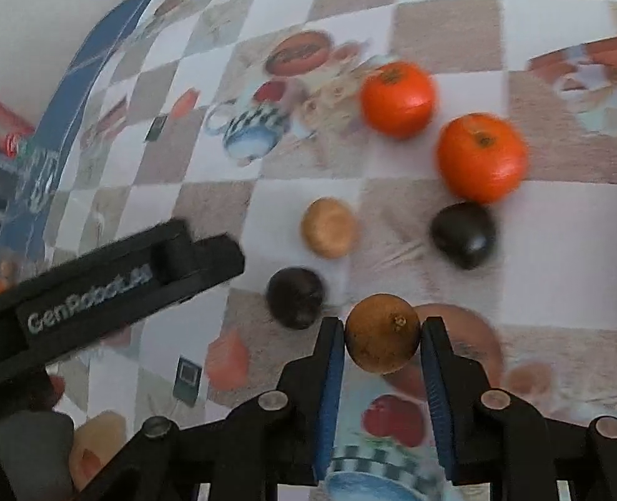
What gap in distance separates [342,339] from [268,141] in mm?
141

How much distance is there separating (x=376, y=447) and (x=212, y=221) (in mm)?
151

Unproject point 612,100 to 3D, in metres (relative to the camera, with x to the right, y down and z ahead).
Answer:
(0.137, -0.069, 0.124)

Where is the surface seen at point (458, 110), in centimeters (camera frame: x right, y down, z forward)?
(7.0, -6.7, 16.3)

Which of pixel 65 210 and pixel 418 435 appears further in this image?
pixel 65 210

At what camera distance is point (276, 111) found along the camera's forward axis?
0.222 metres

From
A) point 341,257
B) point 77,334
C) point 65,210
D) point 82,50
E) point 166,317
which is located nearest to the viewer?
point 77,334

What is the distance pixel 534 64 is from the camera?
0.148 metres

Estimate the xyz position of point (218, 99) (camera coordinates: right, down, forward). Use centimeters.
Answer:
(-6.8, -10.6, 25.6)

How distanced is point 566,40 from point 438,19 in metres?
0.075

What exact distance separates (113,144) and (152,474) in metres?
0.334

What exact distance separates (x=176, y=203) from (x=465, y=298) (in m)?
0.189

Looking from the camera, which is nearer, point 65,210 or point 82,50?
point 65,210

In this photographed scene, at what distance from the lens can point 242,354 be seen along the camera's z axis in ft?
0.605

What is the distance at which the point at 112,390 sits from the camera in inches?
9.15

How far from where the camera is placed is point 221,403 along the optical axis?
18.3 cm

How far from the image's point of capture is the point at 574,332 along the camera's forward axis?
11.6 cm

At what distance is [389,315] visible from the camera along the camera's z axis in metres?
0.115

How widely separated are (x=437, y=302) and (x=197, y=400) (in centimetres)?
13.6

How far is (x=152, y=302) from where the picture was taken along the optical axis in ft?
0.318

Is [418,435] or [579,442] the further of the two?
[418,435]

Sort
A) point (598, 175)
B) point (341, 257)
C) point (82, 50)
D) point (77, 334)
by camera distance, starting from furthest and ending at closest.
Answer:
point (82, 50)
point (341, 257)
point (598, 175)
point (77, 334)

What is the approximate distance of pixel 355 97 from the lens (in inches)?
7.71
